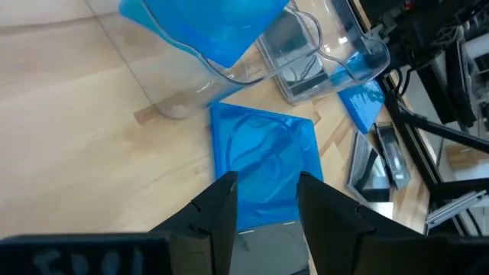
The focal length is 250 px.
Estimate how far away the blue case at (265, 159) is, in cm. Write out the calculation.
True size ~ 14.1 cm
Opposite edges: (258, 110), (276, 222)
Size in pixels = sqrt((276 - 258)**2 + (222 - 110)**2) = 113 px
Distance = focal length * true size / size in pixels = 250 * 14.1 / 113 = 31.2 cm
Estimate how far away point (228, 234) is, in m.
0.082
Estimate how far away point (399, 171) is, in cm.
54.7
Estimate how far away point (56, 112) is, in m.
0.189
